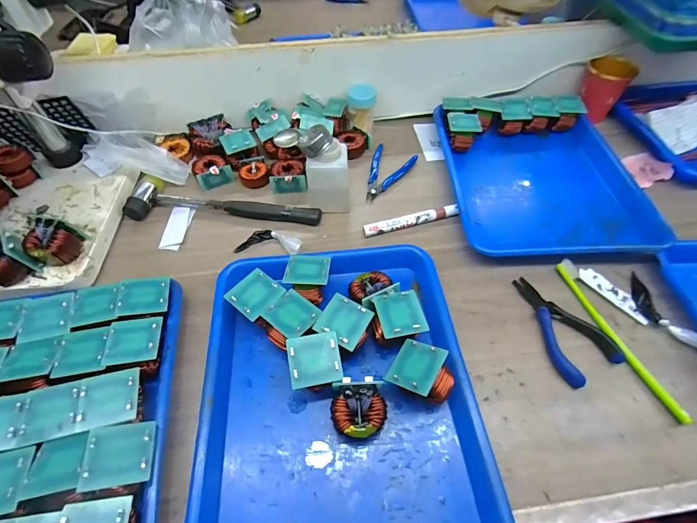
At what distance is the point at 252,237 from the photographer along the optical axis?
18.36 inches

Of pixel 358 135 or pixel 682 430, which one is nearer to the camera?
pixel 682 430

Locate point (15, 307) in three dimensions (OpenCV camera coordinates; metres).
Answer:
(-0.337, 0.047, 0.359)

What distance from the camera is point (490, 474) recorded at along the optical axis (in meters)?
0.287

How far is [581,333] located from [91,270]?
56.9cm

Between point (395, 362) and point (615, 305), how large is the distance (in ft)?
0.928

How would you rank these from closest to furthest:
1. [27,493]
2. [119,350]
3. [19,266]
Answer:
[27,493]
[119,350]
[19,266]

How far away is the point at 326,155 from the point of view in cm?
43.8

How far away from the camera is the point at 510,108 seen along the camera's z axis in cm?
58.5

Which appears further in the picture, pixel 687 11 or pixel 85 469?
pixel 687 11

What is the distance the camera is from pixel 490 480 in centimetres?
28.5

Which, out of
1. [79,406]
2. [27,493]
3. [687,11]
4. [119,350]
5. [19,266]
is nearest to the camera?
[27,493]

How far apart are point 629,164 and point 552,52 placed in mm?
228

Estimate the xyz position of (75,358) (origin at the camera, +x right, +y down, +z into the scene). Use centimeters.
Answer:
(-25.2, 9.0, 32.8)

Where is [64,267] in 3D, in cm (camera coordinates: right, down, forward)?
(-33.3, 0.7, 41.7)

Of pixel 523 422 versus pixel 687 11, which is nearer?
pixel 523 422

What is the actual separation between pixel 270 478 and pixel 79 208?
0.429 m

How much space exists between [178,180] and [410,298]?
39.8cm

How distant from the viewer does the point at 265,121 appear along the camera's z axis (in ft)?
1.799

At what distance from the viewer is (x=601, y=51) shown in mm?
596

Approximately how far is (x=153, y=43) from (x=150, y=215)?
11.64 inches

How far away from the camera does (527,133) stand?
626 millimetres

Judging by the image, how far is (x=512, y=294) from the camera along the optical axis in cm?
41.8
